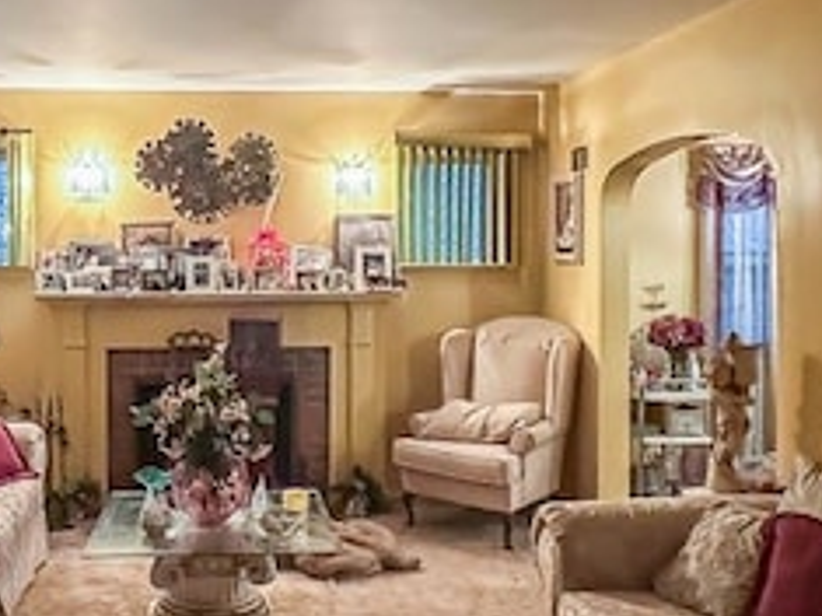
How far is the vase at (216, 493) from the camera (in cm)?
503.5
